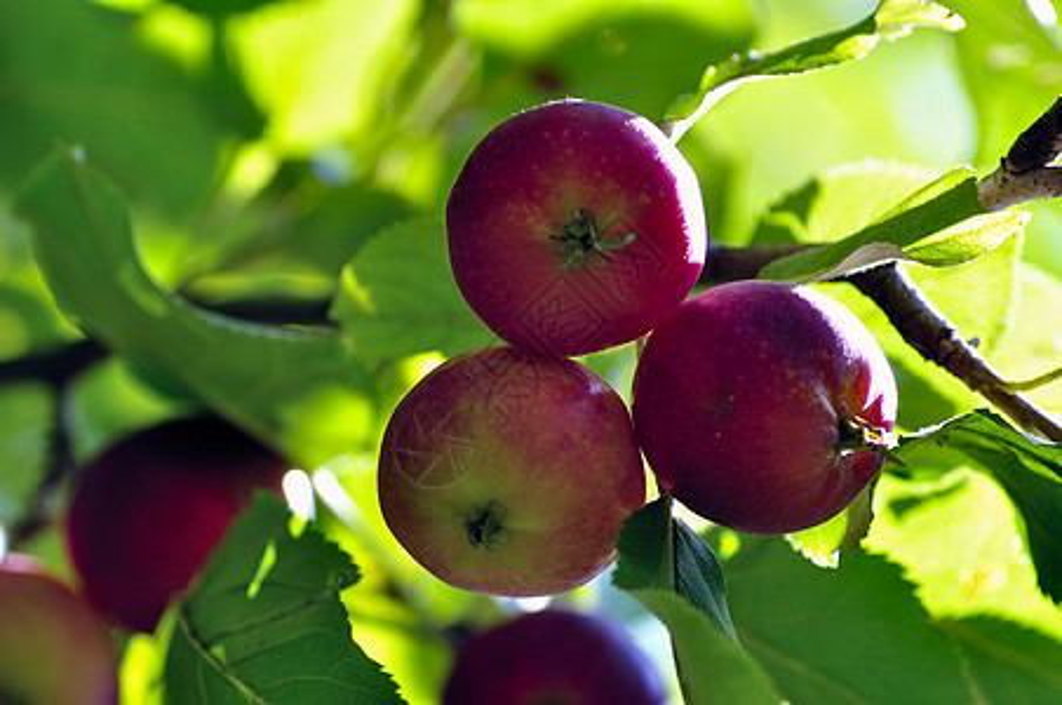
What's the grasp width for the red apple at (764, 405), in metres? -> 0.046 metres
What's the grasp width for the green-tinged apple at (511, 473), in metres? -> 0.048 metres
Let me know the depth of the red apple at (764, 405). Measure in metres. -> 0.350 metres
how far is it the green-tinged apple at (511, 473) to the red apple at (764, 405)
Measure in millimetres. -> 47 millimetres
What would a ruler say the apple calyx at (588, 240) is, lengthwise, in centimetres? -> 1.4 centimetres
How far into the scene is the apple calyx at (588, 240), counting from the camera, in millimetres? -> 353 millimetres
